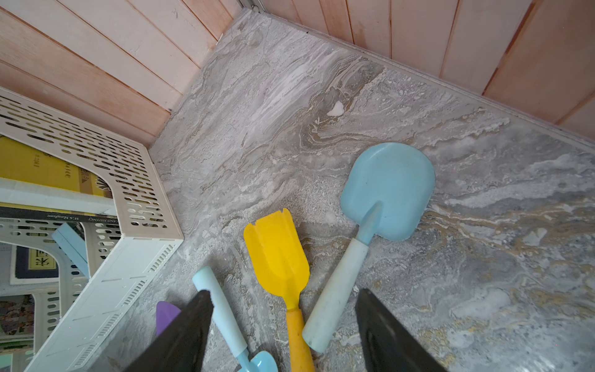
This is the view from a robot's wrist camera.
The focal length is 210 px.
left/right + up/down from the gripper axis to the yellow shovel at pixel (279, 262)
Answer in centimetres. In the end effector's frame, pointing the fingers straight at the yellow shovel at pixel (279, 262) calls for a shift of 1.0 centimetres left and 10.3 centimetres down.
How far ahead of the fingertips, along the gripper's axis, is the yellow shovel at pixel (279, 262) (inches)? The remaining forward travel before the fingers are even with the yellow shovel at pixel (279, 262) is 4.8 inches.
